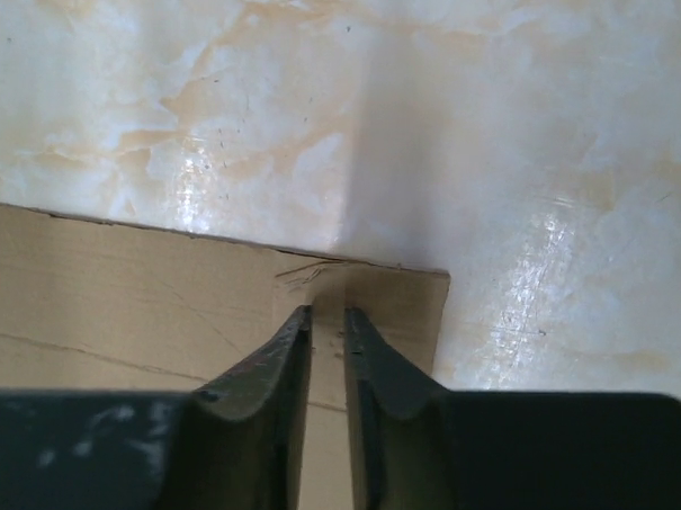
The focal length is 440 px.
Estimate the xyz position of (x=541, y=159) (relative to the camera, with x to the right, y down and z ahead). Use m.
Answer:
(0.058, -0.028, 0.128)

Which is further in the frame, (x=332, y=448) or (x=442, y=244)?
(x=332, y=448)

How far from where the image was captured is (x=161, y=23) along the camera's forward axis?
137mm

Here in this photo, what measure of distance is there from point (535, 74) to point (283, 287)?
0.102m

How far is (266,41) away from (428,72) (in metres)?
0.049

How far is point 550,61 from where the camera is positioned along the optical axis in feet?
0.393

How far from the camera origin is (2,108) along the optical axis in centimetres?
15.6

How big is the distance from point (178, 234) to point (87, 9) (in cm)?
7.8

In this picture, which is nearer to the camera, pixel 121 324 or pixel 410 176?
pixel 410 176

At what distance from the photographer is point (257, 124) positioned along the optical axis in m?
0.141

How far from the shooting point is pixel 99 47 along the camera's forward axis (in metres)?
0.143

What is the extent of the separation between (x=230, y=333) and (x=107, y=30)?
0.364ft

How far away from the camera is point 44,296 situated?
0.179 metres

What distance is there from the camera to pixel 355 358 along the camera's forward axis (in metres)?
0.096

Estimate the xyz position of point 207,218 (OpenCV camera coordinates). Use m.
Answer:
(-0.047, -0.013, 0.154)

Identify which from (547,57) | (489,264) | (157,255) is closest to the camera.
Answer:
(547,57)

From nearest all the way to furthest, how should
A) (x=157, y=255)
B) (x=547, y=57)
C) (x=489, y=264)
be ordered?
(x=547, y=57)
(x=489, y=264)
(x=157, y=255)

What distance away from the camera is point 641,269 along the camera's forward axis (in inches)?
5.17

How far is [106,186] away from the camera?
158mm

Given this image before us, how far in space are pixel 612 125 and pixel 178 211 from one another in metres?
0.138

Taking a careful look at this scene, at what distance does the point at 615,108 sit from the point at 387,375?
3.84 inches

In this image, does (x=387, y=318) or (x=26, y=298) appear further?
(x=26, y=298)

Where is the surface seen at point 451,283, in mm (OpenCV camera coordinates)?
(36, 9, 144)
